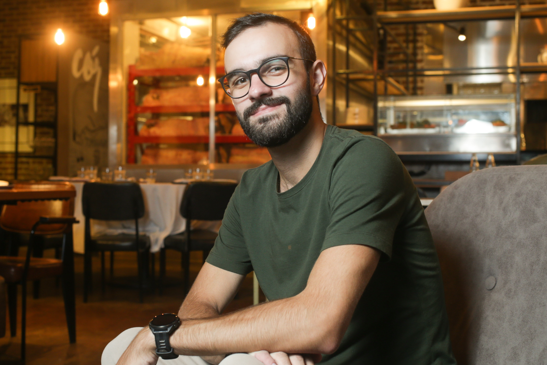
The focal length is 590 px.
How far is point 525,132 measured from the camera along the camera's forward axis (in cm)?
759

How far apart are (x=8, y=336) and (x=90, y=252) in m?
1.27

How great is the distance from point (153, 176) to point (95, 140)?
333cm

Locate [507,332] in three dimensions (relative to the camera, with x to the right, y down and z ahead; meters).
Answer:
(0.43, 0.28, 1.13)

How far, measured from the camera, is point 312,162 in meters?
1.28

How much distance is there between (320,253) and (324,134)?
1.02 feet

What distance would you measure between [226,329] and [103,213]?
3565 millimetres

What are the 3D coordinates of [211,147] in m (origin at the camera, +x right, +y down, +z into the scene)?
(-0.72, -0.41, 6.75)

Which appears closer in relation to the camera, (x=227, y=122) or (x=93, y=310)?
(x=93, y=310)

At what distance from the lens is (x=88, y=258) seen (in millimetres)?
4571

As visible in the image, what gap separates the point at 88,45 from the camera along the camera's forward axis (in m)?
7.89

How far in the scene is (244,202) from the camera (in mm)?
1350

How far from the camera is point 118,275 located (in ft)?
18.0

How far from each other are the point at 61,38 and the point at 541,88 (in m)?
5.48

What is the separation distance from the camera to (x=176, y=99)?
22.5 feet

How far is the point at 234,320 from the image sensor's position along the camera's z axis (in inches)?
41.9

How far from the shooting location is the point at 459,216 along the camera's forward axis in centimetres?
129

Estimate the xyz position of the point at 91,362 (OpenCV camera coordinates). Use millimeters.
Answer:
(-915, 906, 2934)

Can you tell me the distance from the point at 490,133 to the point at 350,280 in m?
5.46

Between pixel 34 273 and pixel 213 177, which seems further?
pixel 213 177

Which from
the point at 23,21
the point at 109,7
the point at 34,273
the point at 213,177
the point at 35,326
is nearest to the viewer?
the point at 34,273

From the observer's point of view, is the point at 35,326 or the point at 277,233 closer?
the point at 277,233

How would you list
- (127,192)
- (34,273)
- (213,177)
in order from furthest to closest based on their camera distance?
(213,177)
(127,192)
(34,273)
